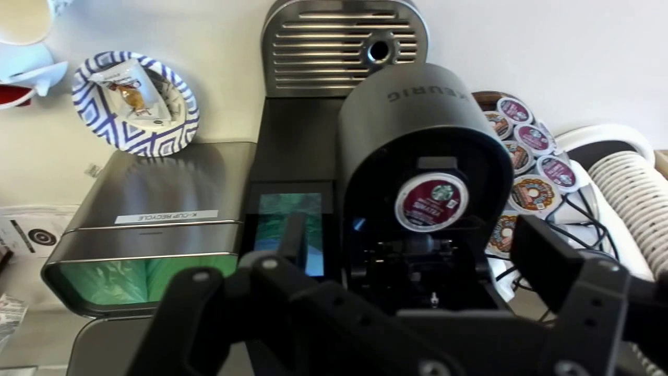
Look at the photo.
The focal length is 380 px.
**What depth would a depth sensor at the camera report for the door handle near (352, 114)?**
door handle not found

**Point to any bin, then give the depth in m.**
(172, 194), 0.493 m

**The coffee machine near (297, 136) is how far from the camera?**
0.426 m

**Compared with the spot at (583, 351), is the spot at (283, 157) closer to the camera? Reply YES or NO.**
NO

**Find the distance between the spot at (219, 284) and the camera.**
0.105 m

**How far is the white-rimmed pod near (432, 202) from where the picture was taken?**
0.262 m

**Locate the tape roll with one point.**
not visible

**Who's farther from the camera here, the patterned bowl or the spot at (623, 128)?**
the spot at (623, 128)

